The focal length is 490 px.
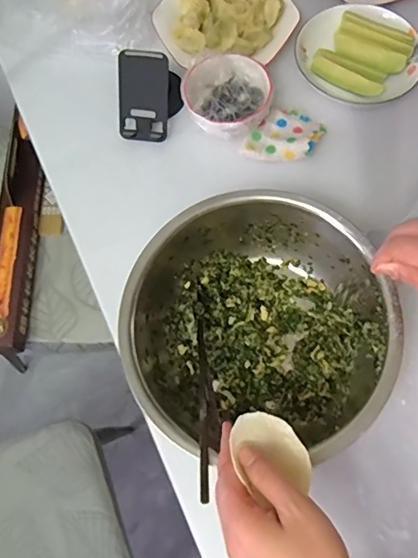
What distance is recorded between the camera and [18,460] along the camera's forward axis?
2.780ft

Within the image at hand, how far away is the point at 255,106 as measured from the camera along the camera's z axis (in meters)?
0.615

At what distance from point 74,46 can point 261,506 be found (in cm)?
64.4

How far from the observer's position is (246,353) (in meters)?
0.558

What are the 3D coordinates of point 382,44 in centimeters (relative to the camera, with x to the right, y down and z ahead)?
(24.7, -33.3, 64.3)

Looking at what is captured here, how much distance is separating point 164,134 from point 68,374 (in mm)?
958

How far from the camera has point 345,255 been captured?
1.736ft

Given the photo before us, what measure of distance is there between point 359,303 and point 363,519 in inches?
8.42

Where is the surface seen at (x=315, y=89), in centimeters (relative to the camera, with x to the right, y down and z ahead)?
(15.1, -26.8, 65.5)

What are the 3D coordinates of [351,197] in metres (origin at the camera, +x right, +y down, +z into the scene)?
(0.184, -0.105, 0.611)

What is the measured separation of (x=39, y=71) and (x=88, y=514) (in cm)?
68.5

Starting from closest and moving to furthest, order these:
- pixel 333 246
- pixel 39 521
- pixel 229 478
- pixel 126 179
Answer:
pixel 229 478, pixel 333 246, pixel 126 179, pixel 39 521

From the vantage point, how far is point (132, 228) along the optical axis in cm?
61.7

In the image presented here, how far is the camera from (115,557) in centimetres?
82.2

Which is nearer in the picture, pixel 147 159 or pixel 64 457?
pixel 147 159

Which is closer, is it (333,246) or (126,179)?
(333,246)

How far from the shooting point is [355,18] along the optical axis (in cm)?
65.7

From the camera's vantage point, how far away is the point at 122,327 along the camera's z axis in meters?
0.488

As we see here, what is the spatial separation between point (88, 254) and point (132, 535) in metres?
0.877

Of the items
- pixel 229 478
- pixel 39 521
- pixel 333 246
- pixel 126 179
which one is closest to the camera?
pixel 229 478

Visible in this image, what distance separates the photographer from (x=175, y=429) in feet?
1.544

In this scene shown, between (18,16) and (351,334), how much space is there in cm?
68.4

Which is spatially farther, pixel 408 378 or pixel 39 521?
pixel 39 521
